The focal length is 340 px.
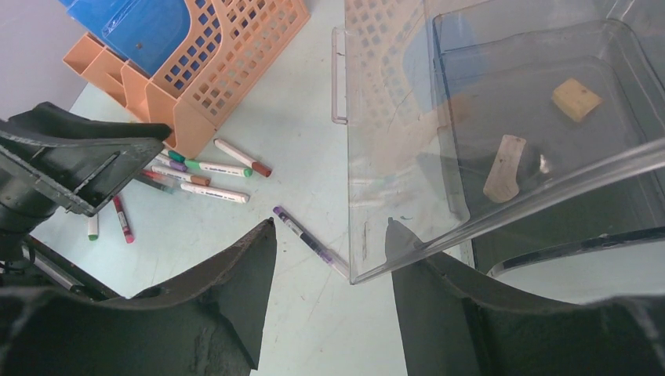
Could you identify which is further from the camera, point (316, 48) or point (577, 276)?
point (316, 48)

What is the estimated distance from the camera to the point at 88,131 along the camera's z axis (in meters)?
0.323

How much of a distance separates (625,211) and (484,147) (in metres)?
0.175

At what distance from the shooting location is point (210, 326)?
0.071m

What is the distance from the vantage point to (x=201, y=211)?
1.673ft

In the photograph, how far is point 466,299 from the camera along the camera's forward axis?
0.068 m

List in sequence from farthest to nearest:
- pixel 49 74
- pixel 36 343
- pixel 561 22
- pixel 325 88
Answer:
pixel 49 74 > pixel 325 88 > pixel 561 22 > pixel 36 343

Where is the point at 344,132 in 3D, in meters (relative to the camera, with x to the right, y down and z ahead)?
(0.013, -0.079, 0.483)

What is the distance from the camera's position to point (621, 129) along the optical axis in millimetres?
277

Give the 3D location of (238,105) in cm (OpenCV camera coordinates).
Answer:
(-16.1, -13.9, 56.4)

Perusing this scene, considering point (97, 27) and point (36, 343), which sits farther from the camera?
point (97, 27)

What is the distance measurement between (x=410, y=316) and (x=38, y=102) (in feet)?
3.052

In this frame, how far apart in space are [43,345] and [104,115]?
2.538ft

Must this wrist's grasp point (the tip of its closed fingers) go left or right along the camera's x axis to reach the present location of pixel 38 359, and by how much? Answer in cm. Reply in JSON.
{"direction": "left", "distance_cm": 2.8}

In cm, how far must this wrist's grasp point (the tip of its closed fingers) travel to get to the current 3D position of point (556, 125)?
24.6

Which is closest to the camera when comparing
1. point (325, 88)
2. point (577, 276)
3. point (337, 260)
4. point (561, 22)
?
point (561, 22)

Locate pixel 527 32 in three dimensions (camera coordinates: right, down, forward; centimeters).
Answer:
(18.2, -14.8, 31.7)

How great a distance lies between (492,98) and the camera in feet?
1.015

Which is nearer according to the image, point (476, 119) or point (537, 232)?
point (476, 119)

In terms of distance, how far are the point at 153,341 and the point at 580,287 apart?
396 millimetres

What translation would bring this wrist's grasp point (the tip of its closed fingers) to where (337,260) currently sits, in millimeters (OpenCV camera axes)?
(4, 73, 271)

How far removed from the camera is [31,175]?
0.877 feet

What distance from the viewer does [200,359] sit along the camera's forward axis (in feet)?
0.216

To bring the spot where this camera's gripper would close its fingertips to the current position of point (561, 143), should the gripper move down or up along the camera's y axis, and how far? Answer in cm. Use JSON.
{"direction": "up", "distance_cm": 5.4}

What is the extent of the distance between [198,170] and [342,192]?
246 mm

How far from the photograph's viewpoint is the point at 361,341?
380mm

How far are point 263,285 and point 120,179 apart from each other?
0.251 m
